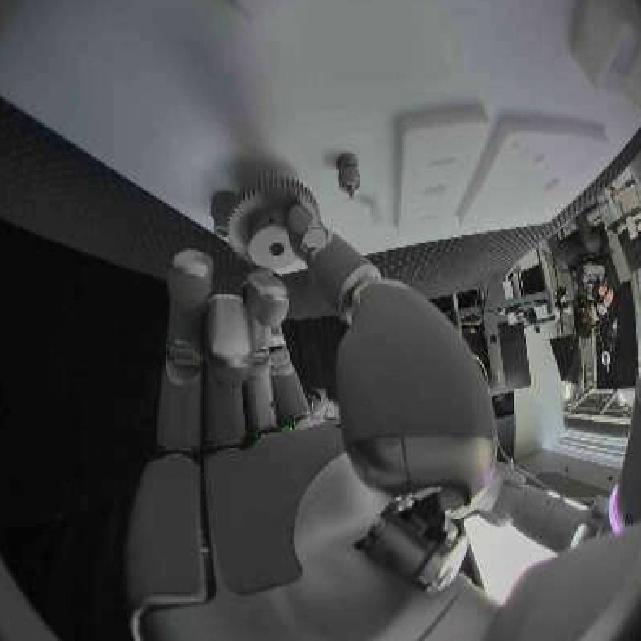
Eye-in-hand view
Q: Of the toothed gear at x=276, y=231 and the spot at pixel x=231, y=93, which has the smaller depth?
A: spot at pixel x=231, y=93
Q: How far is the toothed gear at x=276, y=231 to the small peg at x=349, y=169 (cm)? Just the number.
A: 5
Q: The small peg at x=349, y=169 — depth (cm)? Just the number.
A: 12
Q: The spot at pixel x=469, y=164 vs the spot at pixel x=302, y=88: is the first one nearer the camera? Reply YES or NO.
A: NO
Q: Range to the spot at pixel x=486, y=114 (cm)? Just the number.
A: 8
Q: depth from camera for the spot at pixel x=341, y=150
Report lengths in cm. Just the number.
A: 11
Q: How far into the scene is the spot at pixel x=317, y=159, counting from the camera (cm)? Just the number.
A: 12
